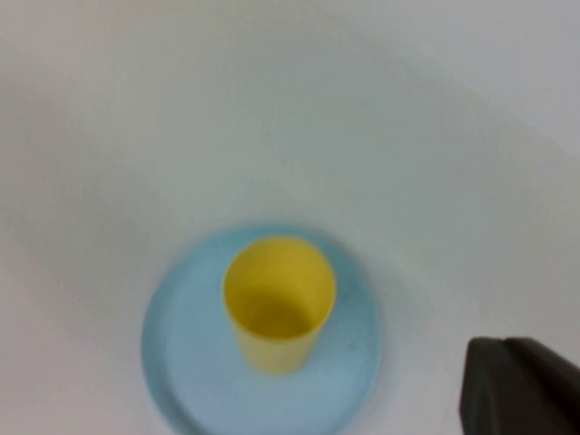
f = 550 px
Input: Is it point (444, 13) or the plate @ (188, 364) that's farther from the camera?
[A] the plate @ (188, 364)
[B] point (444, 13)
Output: [B] point (444, 13)
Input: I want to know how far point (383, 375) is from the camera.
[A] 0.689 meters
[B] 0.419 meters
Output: [B] 0.419 meters
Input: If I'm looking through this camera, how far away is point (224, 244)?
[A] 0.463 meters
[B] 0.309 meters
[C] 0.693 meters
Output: [A] 0.463 meters
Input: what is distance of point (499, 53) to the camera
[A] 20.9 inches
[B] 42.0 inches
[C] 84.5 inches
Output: [A] 20.9 inches
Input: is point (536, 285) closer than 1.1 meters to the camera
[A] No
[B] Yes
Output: [B] Yes
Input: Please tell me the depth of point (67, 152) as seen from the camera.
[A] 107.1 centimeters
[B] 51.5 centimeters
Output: [B] 51.5 centimeters
